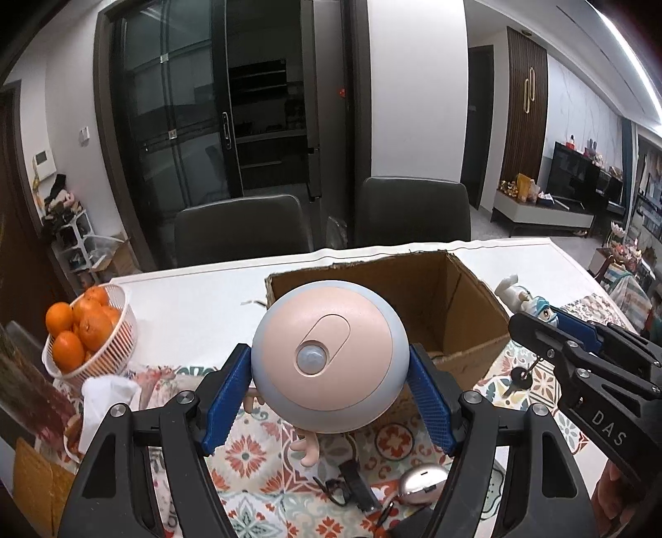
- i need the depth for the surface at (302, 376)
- 3.5 in.
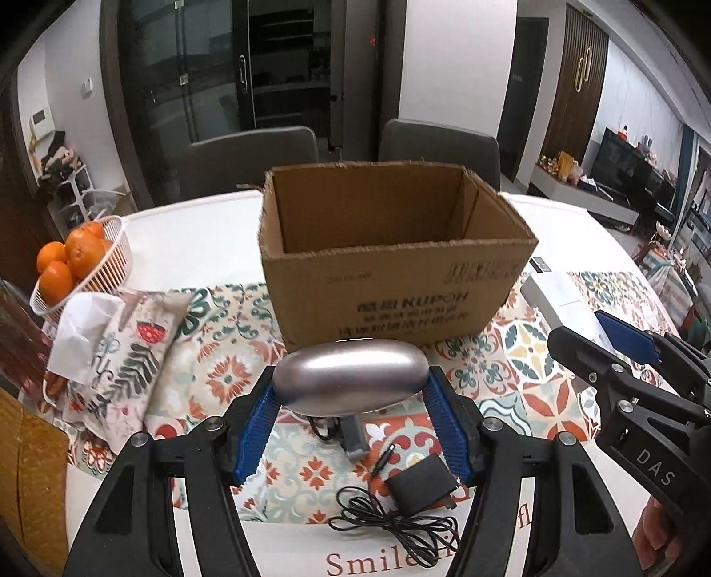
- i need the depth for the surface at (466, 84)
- 37.6 in.
